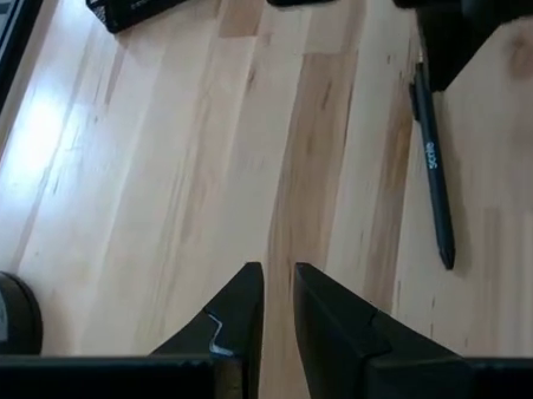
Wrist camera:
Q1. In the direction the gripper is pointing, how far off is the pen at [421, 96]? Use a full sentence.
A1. Along where the gripper points, the separation between its tips and the pen at [421, 96] is 0.180 meters.

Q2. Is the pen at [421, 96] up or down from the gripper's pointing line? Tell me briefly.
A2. Move the gripper up.

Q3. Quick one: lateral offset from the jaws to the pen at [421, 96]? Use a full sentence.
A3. Centering the tool tip on the pen at [421, 96] calls for a sideways translation of 0.108 meters right.

